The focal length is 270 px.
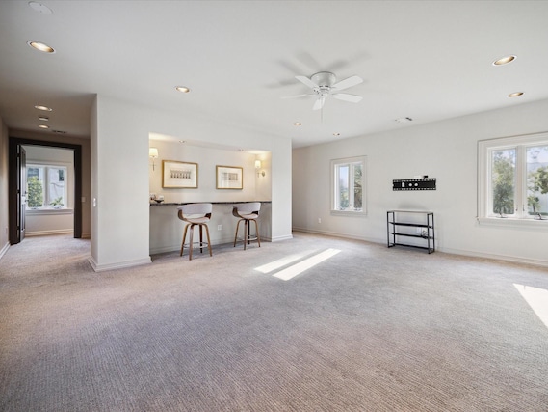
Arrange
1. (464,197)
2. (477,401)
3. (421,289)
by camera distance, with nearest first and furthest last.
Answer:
(477,401), (421,289), (464,197)

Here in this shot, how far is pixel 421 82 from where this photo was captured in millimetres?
3402

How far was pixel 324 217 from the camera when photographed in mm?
7461

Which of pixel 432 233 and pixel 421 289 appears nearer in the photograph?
pixel 421 289

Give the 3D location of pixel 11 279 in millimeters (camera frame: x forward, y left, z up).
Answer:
(3668, 3385, -946)

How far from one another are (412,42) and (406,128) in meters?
3.48

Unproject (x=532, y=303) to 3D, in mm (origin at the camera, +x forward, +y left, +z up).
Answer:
(2606, -2622, -986)

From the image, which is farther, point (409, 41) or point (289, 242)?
point (289, 242)

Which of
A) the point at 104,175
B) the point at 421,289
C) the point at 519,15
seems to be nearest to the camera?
the point at 519,15

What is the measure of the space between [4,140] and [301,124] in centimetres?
597

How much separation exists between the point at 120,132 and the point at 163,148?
1.17 meters

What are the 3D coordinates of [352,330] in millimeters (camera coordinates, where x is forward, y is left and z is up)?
(2163, -648, -1010)

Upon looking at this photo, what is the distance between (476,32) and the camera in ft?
7.63

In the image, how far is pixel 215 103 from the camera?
429 centimetres

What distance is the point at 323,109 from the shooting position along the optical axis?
4.58m

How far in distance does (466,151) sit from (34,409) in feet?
20.2

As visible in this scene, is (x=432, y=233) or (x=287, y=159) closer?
(x=432, y=233)

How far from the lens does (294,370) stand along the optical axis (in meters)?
1.68

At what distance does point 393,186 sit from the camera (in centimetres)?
591

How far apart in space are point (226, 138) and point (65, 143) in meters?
4.42

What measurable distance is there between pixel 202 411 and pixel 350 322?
1372mm

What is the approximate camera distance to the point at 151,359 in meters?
1.85

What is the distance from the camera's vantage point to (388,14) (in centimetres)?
213
